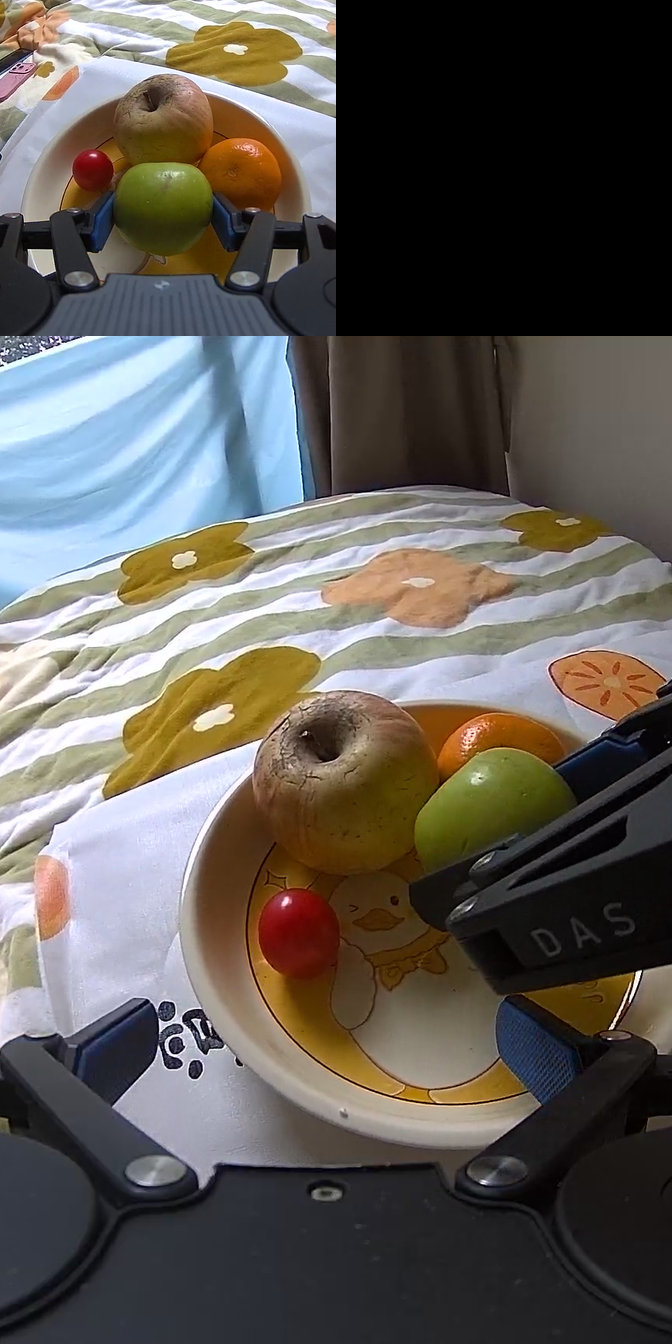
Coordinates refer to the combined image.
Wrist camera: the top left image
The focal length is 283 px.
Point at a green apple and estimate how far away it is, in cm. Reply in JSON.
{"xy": [163, 208], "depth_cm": 11.8}
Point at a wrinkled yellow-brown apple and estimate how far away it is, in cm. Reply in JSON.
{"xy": [163, 121], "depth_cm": 17.4}
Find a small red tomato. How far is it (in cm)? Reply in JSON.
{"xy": [93, 170], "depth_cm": 19.7}
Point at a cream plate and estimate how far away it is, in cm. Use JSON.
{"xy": [37, 185], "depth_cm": 19.3}
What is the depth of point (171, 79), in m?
0.19
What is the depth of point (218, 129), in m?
0.22
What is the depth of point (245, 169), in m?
0.16
